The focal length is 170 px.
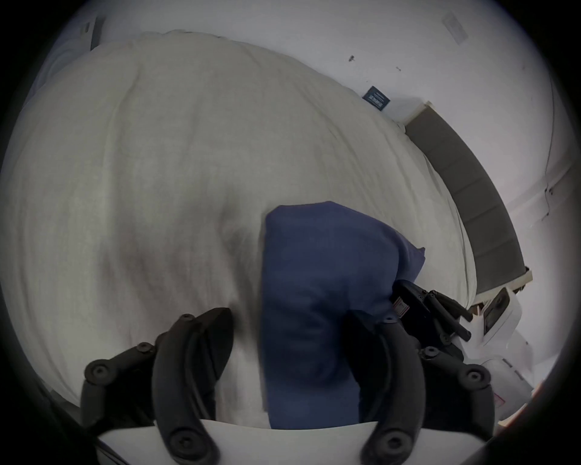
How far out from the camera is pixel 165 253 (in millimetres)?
96

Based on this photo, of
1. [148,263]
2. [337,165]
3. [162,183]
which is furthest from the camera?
[337,165]

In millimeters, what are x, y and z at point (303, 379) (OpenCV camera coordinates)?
(10, 116, 104)

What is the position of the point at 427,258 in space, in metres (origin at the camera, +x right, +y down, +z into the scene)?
(0.282, 0.051, 0.280)

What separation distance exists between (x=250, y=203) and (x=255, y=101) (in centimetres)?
17.9

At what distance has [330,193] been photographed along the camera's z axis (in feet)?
0.642

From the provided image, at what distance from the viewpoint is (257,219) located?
0.454 ft

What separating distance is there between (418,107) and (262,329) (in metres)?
1.474

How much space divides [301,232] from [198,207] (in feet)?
0.294

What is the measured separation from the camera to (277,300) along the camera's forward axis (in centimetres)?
12.9

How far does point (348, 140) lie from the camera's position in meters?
0.284

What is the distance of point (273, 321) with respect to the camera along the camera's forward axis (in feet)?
0.399

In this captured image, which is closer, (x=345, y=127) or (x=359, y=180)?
(x=359, y=180)

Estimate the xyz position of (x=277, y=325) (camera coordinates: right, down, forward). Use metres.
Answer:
(-0.010, 0.072, 0.121)

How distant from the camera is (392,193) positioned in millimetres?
291

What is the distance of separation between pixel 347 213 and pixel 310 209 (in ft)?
0.126

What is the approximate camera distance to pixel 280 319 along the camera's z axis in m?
0.124

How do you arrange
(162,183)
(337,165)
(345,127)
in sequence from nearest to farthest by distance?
(162,183) → (337,165) → (345,127)

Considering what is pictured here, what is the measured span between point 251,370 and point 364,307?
106 mm

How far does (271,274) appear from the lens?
13.0cm

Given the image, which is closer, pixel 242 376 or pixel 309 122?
pixel 242 376

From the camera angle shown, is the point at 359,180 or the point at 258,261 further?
the point at 359,180

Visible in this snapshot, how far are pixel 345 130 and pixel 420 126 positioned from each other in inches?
37.96
